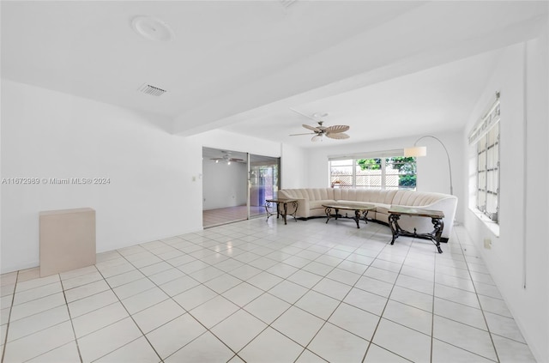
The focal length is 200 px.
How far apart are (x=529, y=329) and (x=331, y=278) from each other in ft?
5.00

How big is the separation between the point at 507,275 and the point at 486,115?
2214 mm

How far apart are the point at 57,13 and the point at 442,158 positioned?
791cm

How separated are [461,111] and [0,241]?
778 cm

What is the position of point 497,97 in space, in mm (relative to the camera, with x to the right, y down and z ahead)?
(2607, -984, 2363)

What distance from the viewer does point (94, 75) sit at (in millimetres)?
2551

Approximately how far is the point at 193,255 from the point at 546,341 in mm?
3595

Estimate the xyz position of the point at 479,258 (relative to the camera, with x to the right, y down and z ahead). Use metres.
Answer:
(3.06, 1.15, 3.00)

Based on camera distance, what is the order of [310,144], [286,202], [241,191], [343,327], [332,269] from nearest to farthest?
[343,327]
[332,269]
[286,202]
[310,144]
[241,191]

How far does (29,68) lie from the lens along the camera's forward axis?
2369 mm

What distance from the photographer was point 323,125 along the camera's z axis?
4996mm

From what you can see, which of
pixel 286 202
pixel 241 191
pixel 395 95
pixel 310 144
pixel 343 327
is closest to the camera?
pixel 343 327

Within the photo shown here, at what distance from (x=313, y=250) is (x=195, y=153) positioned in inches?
133

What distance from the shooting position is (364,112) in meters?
4.05

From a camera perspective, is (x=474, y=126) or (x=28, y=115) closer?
(x=28, y=115)

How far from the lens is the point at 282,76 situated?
237cm

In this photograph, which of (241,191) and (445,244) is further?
(241,191)

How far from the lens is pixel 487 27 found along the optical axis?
4.36ft

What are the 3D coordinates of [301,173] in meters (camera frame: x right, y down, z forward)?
(1.12, -0.32, 8.39)

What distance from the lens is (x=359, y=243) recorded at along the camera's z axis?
3805 mm

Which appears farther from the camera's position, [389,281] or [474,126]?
[474,126]

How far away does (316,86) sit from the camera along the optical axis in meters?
2.07

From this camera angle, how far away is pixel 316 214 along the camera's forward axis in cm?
627
